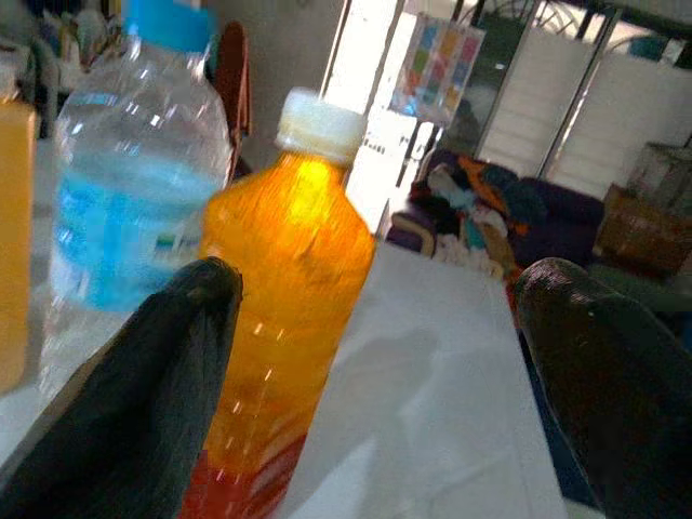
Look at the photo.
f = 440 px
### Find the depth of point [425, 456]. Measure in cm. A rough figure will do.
30

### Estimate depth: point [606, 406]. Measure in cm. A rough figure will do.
7

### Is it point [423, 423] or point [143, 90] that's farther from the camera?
point [423, 423]

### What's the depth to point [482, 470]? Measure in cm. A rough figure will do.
30

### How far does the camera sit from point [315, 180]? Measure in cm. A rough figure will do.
14

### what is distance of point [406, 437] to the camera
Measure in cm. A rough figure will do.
31

